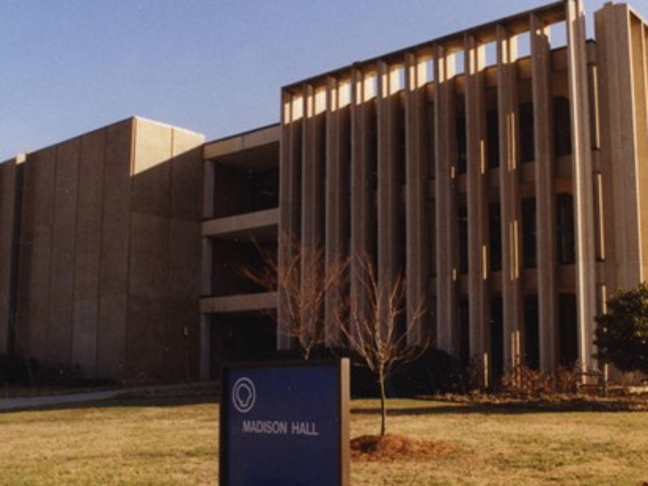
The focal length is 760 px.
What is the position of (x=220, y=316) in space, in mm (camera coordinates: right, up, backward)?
(-5082, -3750, -39220)

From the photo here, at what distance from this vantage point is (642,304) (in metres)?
17.9

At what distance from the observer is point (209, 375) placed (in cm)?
3846

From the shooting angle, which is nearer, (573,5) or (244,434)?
(244,434)

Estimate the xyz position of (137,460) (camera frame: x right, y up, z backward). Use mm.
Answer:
(-2606, -3084, -11093)

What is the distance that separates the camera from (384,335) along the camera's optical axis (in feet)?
87.8

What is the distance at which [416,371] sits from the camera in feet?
74.3

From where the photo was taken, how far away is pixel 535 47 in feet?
81.1

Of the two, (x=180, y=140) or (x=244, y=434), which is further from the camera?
(x=180, y=140)

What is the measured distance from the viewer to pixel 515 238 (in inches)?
968

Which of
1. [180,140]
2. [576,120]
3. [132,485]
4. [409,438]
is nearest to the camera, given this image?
[132,485]

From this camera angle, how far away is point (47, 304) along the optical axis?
40.0 metres

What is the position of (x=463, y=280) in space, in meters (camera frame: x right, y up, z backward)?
(4.91, -1.32, -26.33)

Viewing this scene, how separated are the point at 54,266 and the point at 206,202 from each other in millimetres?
8189

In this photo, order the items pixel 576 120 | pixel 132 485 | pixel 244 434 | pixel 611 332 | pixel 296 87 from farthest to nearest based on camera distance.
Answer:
pixel 296 87, pixel 576 120, pixel 611 332, pixel 132 485, pixel 244 434

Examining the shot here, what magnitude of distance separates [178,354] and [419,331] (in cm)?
1509

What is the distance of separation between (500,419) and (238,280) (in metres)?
26.5

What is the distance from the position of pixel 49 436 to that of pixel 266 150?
24637mm

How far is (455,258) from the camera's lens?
26.3m

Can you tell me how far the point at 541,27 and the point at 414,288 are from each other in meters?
9.87

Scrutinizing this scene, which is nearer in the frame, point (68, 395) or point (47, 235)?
point (68, 395)

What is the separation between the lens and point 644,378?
65.9 ft

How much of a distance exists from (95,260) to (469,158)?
20061 millimetres
